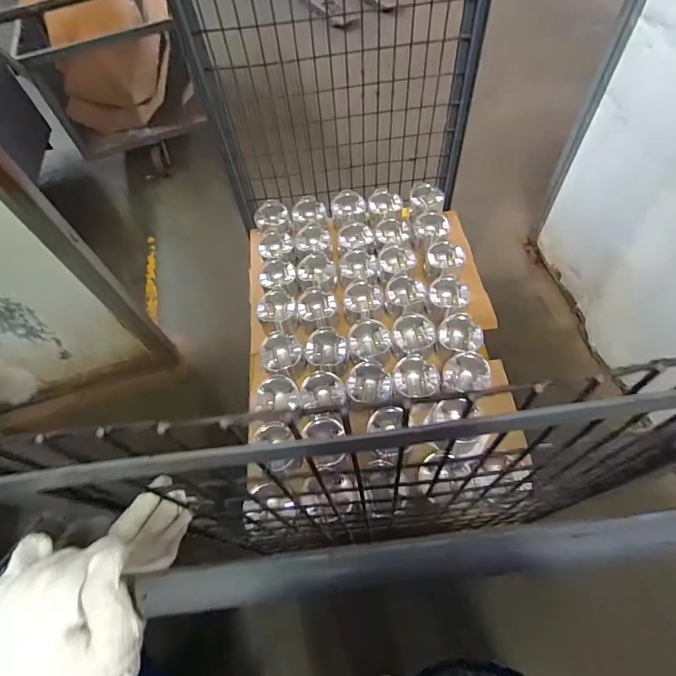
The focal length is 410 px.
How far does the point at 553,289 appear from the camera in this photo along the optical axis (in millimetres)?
1664

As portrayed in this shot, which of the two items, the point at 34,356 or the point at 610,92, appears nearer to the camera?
the point at 610,92

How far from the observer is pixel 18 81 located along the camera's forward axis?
205.6cm

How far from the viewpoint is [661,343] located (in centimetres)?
123.2

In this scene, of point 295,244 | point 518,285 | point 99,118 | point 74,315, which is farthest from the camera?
point 99,118

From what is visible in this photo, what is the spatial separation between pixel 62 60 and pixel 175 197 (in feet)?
2.647

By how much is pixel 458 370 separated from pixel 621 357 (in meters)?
0.765

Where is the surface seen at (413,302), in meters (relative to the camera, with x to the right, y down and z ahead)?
(0.211, -0.098, 1.140)

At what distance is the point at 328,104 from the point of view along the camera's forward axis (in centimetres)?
109.8

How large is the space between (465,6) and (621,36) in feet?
1.672

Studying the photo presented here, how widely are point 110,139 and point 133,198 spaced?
307mm

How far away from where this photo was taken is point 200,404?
135.4cm

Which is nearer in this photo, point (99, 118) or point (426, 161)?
point (426, 161)

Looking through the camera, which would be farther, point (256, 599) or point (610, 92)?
point (610, 92)

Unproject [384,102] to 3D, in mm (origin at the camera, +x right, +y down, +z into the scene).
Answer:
(127, -642, 1114)

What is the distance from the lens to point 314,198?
1320 mm

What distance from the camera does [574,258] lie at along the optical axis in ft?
5.019

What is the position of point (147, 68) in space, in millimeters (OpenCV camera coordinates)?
(-971, -1376, 2087)

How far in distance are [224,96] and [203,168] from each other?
1349 millimetres

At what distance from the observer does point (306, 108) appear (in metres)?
1.106

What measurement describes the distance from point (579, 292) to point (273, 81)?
1287 millimetres

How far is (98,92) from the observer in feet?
6.819

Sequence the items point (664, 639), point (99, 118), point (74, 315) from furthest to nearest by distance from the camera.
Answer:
1. point (99, 118)
2. point (74, 315)
3. point (664, 639)
